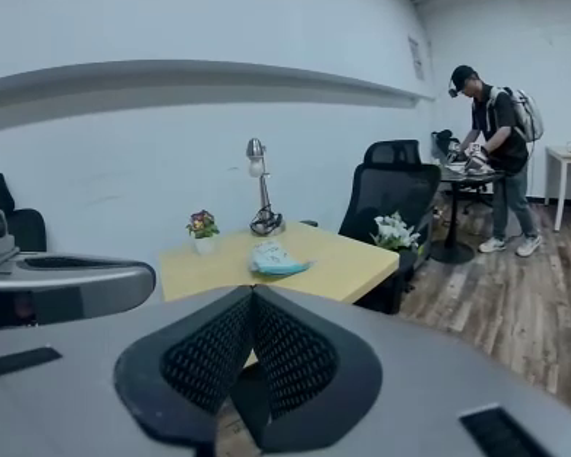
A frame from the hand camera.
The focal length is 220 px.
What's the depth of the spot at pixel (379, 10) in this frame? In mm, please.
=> 1483 mm.
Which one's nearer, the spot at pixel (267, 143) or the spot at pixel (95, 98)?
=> The spot at pixel (95, 98).
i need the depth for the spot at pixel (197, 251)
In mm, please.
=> 796 mm.
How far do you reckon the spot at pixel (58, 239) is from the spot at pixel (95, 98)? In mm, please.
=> 612 mm.
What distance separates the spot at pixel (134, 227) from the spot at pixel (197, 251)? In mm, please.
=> 334 mm.
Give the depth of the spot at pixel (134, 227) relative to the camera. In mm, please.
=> 836 mm.
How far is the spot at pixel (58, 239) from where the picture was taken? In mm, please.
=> 635 mm.
